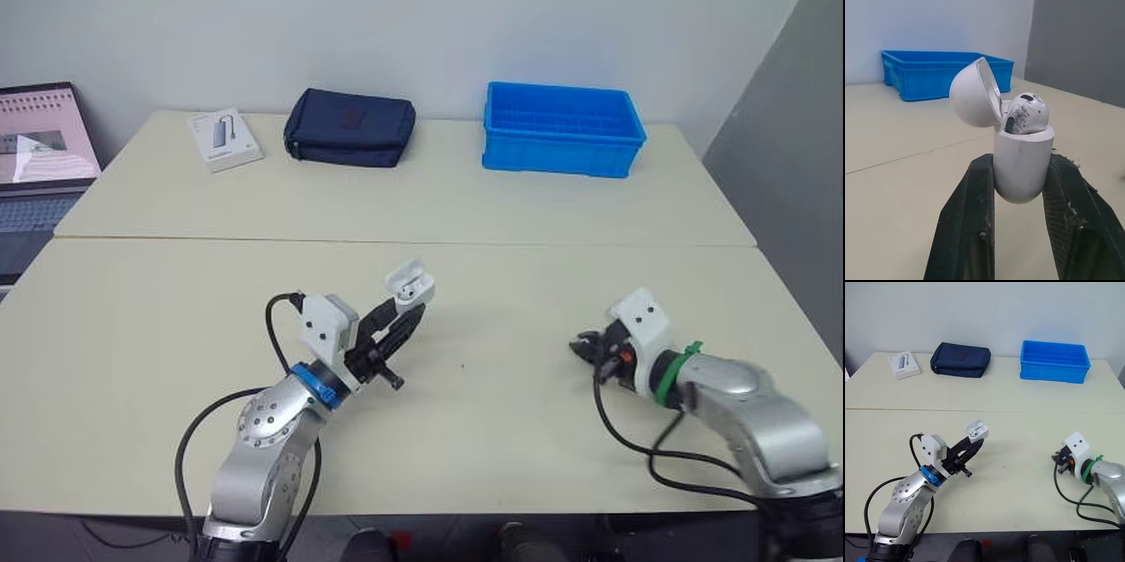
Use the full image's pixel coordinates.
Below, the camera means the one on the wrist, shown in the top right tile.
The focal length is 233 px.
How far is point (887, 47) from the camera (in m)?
0.575
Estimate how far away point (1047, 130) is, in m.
0.076
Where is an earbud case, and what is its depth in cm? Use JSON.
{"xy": [1022, 159], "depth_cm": 7.3}
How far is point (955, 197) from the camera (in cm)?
6.8
